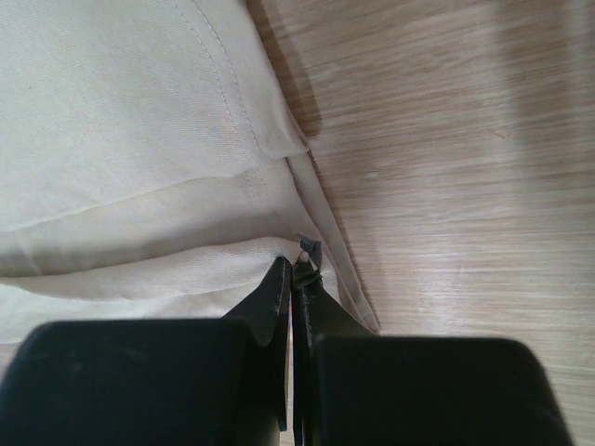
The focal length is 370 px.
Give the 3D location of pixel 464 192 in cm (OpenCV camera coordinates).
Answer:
(6.1, -1.1, 13.4)

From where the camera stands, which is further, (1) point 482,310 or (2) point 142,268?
(2) point 142,268

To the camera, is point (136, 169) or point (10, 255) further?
point (10, 255)

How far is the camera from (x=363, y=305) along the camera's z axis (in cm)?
18.8

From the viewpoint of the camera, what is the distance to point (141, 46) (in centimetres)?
13.2

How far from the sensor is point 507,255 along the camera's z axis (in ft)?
0.48

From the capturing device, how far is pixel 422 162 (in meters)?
0.13

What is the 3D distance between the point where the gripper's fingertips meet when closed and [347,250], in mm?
32

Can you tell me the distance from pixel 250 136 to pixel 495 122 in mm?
85

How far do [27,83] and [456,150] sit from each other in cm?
18.1

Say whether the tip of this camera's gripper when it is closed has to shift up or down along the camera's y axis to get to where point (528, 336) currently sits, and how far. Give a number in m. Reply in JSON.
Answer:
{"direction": "down", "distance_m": 0.037}

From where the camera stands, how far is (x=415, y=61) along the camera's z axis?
11.0 centimetres

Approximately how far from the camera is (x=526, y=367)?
0.03 m

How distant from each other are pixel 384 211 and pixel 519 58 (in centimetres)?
6.9

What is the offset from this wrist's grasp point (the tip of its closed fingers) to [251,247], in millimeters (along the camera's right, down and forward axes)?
(-18, -7, 9)

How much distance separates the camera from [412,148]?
12.8 cm

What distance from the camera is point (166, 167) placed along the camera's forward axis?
0.546 feet

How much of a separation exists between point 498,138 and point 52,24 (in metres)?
0.17

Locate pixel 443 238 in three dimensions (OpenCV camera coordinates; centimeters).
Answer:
(6.0, 0.7, 15.0)

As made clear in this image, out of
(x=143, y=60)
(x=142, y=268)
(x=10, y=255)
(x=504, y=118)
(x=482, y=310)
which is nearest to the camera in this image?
(x=504, y=118)

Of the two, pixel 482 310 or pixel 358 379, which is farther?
pixel 482 310

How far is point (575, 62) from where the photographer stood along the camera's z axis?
9.9cm

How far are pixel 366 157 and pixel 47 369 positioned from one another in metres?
0.12

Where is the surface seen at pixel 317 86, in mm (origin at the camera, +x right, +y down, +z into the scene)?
(6, -46, 123)

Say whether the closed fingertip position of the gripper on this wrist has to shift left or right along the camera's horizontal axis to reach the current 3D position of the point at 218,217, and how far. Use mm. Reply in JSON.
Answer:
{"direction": "left", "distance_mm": 36}

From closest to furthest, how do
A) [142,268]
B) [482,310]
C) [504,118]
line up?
[504,118], [482,310], [142,268]

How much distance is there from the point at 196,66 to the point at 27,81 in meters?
0.09
